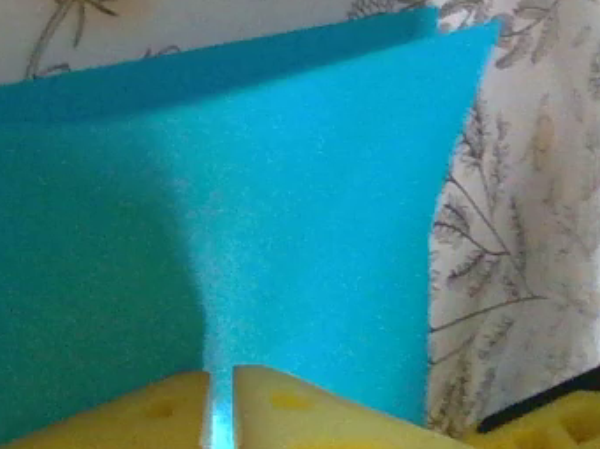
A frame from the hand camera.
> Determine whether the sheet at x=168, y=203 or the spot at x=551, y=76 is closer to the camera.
The sheet at x=168, y=203.
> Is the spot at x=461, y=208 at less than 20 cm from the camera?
Yes.
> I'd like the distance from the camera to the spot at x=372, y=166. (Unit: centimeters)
Around 11.5 cm.
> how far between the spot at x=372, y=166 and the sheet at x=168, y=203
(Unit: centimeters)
Around 4.4 cm.
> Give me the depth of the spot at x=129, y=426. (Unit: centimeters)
Around 7.5 cm.
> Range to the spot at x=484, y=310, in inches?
Around 6.8 in.
